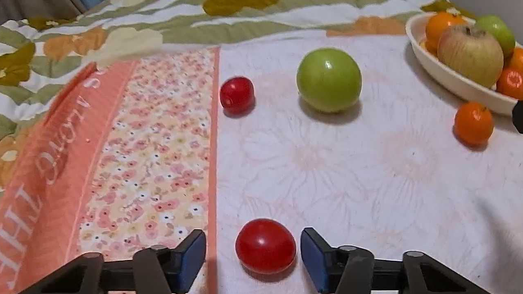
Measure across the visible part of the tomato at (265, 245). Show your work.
Real span ≈ 3.3 cm
Edge pixels: (265, 218), (265, 277)
Span in the image = 277 - 218 = 59 px
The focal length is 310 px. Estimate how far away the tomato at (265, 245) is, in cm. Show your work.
Depth = focal length * real span / span in the image = 310 * 3.3 / 59 = 17.3 cm
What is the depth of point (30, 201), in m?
0.185
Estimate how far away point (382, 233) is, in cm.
18.0
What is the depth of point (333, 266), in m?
0.106
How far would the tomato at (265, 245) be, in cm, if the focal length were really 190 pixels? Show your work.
Depth = focal length * real span / span in the image = 190 * 3.3 / 59 = 10.6 cm
